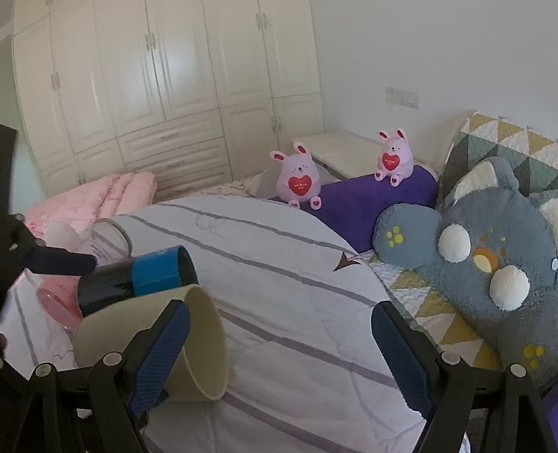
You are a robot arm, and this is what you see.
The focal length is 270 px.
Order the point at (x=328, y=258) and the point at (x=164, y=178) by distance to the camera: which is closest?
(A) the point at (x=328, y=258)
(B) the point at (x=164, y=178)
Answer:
(A)
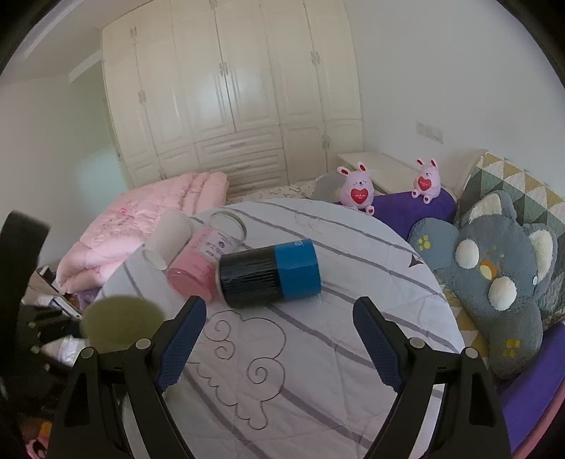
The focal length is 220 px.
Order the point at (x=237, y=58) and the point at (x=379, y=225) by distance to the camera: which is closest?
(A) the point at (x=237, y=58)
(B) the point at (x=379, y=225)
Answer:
(B)
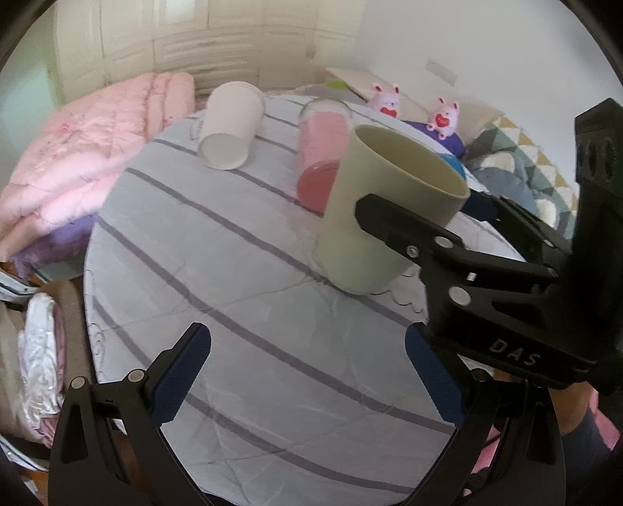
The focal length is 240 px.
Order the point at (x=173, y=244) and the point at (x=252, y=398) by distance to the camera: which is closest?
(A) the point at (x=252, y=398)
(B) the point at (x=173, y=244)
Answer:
(A)
